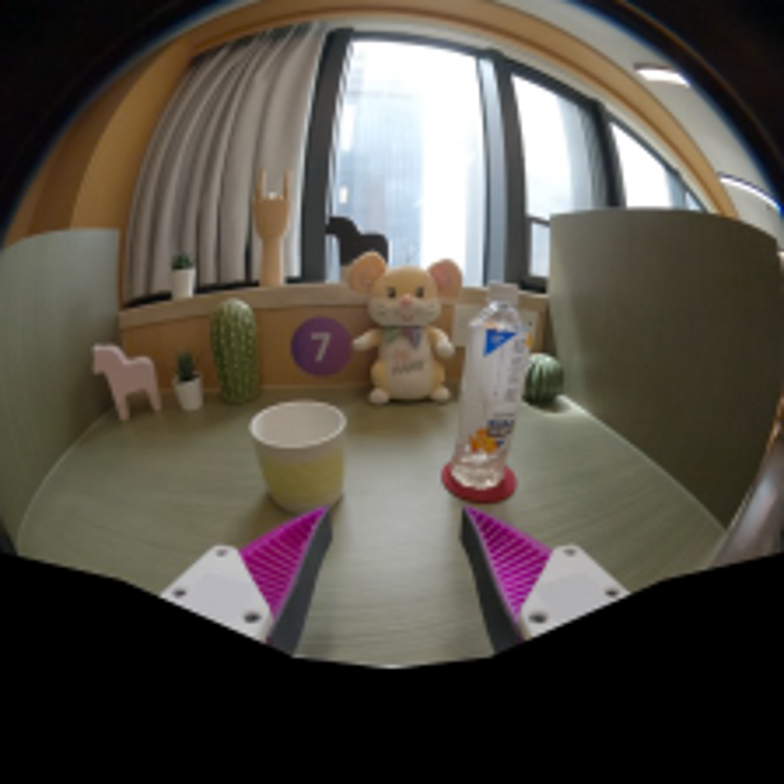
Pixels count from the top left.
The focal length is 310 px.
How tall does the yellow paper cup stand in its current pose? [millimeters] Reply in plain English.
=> I'd say 86 millimetres.
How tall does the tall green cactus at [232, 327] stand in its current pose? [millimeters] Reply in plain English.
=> It stands 173 millimetres high.
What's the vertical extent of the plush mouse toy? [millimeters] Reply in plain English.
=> I'd say 232 millimetres.
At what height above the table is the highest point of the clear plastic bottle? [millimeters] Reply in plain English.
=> It reaches 205 millimetres.
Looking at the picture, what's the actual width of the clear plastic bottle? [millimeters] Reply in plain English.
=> Just about 54 millimetres.
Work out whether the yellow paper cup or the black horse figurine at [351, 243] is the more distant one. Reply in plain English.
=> The black horse figurine is the more distant one.
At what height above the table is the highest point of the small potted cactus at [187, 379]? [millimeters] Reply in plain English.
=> Its top is 96 millimetres up.
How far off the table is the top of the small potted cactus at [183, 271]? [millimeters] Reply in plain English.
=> It reaches 285 millimetres.
